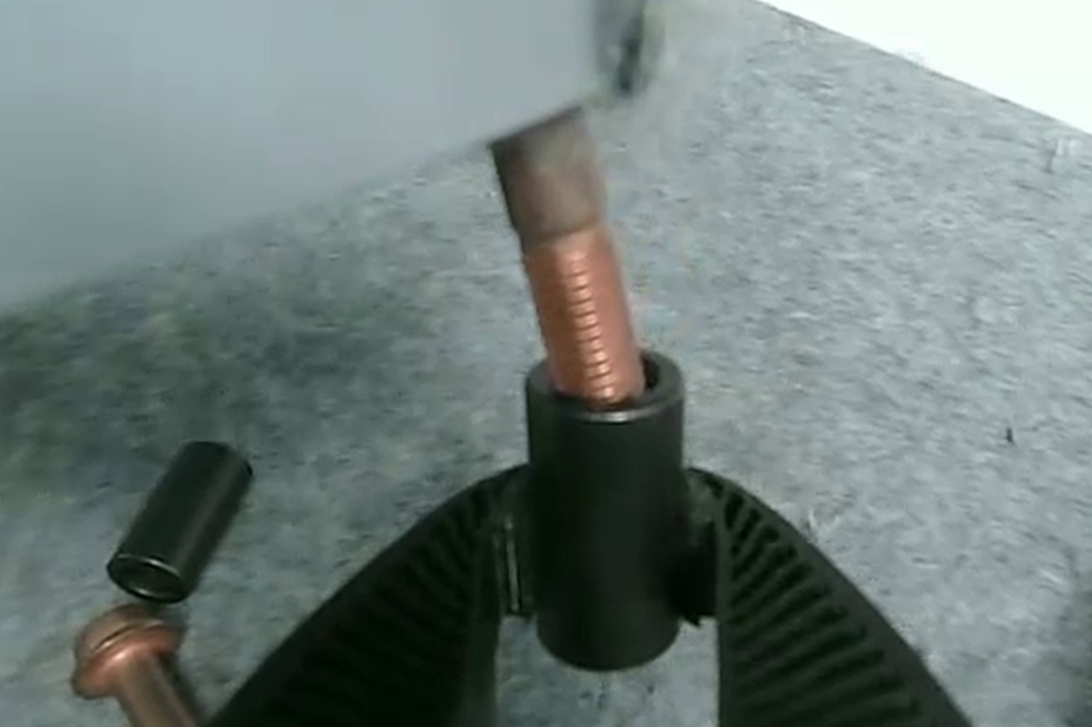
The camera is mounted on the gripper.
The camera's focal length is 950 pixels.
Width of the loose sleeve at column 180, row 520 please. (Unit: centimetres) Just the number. 1.8
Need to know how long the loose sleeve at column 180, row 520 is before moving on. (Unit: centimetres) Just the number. 3.8
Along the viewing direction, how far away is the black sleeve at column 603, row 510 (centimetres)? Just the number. 10.8
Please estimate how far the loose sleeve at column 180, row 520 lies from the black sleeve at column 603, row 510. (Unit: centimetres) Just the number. 14.3
